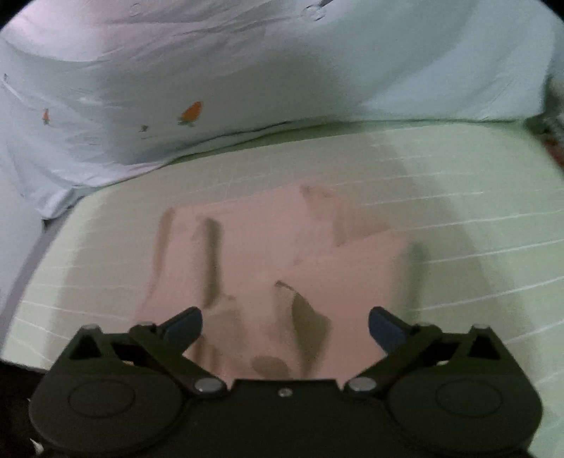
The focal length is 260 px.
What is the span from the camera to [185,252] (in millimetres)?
321

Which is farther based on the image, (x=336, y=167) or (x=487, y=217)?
(x=336, y=167)

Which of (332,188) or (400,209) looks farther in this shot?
(332,188)

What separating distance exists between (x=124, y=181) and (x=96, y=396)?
0.661 m

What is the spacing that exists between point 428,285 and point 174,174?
0.482m

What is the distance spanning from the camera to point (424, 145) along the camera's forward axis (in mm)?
357

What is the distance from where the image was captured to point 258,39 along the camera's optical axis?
0.979 ft

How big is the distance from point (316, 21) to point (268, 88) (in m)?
0.138

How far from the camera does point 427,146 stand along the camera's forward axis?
35.3cm

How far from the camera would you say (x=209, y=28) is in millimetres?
280

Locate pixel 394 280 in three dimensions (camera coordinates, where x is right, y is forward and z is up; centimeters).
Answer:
(9.5, 22.6, -3.3)

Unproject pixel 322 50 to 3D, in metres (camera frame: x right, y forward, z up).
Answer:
(0.047, 0.311, 0.284)

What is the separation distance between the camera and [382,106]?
391 mm

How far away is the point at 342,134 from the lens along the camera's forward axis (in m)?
0.424

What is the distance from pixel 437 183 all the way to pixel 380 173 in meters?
0.079

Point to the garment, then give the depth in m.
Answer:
[282,254], 0.280 m

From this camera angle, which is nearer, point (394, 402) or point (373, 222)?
point (394, 402)

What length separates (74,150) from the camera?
1.641 feet
